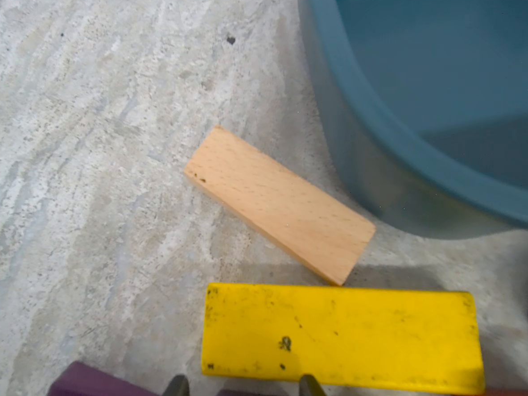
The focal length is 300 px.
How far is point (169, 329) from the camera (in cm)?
12.2
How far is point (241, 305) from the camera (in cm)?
10.5
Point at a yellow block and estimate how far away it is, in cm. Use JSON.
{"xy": [377, 338], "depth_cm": 9.7}
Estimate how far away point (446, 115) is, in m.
0.12
